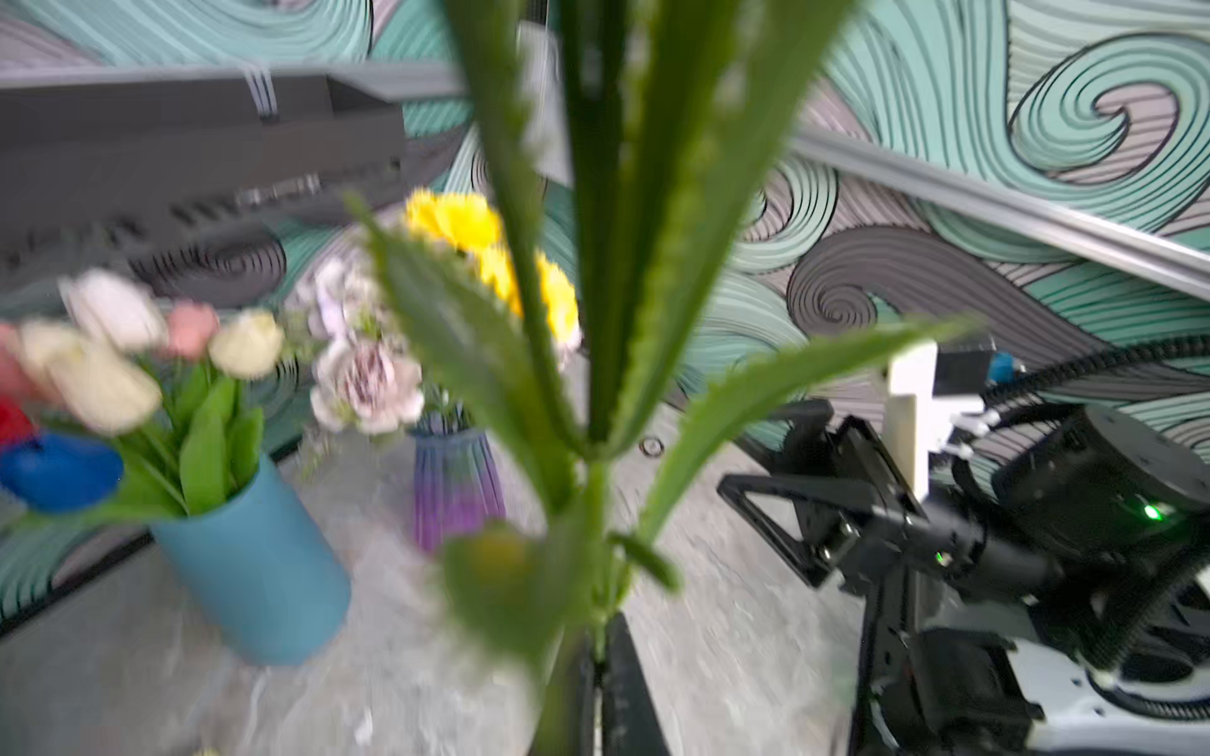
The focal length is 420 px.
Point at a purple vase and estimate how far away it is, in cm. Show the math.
Pixel: (460, 497)
Edges: (415, 494), (500, 485)
Apparent span = sqrt((500 - 415)^2 + (494 - 485)^2) = 85 px
Physical span: about 8.6 cm
Depth = focal length * physical span / apparent span = 420 * 8.6 / 85 = 42.5 cm
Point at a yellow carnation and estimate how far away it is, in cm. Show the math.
Pixel: (455, 218)
Edges: (450, 245), (455, 194)
Apparent span = sqrt((455 - 450)^2 + (245 - 194)^2) = 51 px
Physical span: about 3.5 cm
Depth = focal length * physical span / apparent span = 420 * 3.5 / 51 = 28.8 cm
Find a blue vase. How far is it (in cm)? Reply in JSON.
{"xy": [262, 573], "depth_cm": 32.6}
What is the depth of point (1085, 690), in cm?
32.6
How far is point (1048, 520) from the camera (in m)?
0.230
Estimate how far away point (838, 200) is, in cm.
52.8
